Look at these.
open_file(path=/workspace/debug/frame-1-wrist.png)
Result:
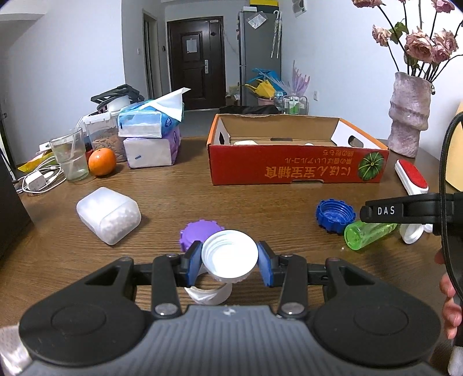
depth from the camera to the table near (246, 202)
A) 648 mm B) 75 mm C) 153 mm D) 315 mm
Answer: D)
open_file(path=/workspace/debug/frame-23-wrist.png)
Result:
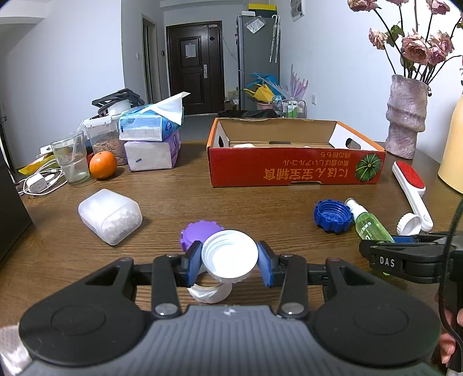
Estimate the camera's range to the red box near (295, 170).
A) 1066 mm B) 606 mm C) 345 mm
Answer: C)
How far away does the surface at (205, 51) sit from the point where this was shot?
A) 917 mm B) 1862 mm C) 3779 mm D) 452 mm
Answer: C)
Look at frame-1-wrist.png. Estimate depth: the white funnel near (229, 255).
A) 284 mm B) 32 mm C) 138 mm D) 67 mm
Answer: C)
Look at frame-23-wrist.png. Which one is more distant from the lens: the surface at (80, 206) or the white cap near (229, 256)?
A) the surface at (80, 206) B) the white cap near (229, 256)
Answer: A)
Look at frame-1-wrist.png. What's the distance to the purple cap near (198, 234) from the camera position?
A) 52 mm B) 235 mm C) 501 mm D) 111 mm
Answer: B)
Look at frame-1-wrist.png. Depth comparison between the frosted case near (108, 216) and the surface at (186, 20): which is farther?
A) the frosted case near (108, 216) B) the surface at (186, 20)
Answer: B)
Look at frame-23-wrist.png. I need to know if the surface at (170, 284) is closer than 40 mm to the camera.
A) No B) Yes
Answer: A)
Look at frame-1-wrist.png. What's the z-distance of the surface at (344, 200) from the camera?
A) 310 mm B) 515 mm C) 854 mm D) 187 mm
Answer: A)
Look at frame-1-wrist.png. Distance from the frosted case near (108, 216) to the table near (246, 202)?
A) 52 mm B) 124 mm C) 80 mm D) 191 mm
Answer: D)
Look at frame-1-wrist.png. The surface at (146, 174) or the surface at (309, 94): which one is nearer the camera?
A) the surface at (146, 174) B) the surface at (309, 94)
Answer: A)
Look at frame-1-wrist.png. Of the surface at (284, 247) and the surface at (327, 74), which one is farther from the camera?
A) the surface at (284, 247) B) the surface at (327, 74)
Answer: B)
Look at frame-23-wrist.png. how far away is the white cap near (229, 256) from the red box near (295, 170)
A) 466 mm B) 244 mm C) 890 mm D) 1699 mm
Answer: B)
